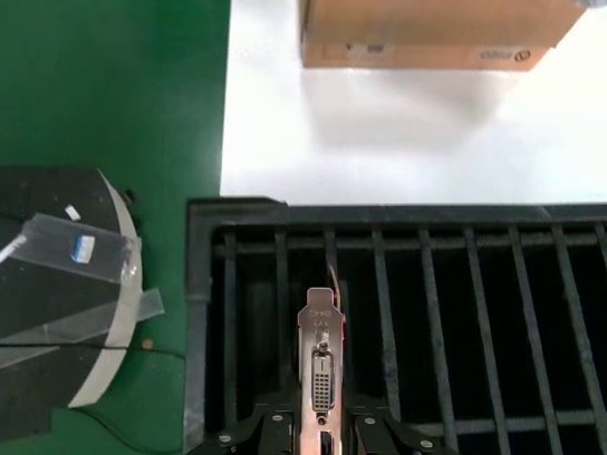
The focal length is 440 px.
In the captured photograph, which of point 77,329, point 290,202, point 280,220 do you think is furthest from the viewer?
point 77,329

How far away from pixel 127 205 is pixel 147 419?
55.4cm

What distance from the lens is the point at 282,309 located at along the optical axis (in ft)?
1.116

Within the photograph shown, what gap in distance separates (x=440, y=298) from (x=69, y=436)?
3.431 feet

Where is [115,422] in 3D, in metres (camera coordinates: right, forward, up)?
(-0.460, 1.053, -0.477)

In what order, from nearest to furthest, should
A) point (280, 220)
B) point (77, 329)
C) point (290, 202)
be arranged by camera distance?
point (280, 220)
point (290, 202)
point (77, 329)

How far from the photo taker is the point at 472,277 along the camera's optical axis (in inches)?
14.19

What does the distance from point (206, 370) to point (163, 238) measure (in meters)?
0.934

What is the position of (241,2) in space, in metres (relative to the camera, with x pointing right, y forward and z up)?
(-0.083, 0.583, 0.302)

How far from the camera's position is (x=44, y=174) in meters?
0.991

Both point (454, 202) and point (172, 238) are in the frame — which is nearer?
point (454, 202)

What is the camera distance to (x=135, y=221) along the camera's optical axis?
3.868 ft

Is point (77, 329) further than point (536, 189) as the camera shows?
Yes

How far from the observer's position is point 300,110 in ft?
1.782

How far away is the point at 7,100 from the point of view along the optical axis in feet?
4.134

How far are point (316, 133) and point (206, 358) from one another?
0.324 meters

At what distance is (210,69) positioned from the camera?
1361mm

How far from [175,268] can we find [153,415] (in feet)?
1.207

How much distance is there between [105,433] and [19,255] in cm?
47.7

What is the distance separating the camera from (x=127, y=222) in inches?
39.53

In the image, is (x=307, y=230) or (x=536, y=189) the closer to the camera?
(x=307, y=230)

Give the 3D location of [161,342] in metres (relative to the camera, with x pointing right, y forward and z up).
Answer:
(-0.358, 1.092, -0.291)

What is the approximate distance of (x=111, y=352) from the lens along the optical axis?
91.8 cm
